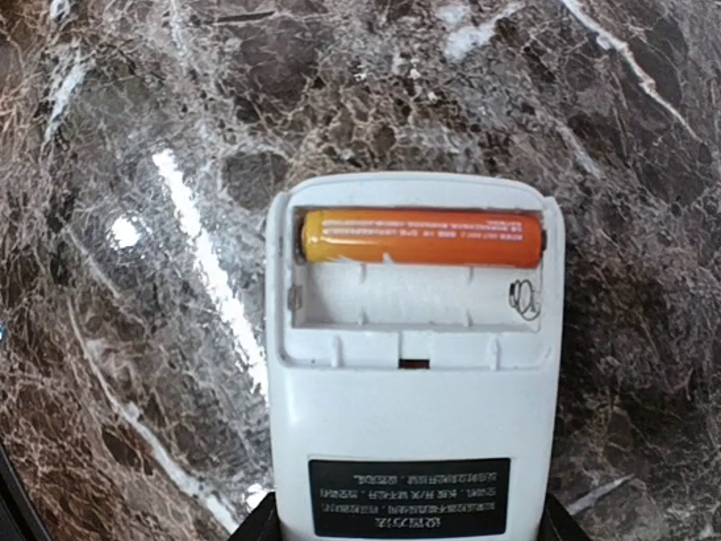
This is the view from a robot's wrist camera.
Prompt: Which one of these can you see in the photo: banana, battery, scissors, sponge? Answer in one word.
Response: Battery

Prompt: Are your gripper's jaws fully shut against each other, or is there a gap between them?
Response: Open, with a gap

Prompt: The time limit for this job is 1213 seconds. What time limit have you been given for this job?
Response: The time limit for this job is 1213 seconds.

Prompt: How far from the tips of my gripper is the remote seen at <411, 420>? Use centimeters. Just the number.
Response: 3.3

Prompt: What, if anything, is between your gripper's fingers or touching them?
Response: The white remote

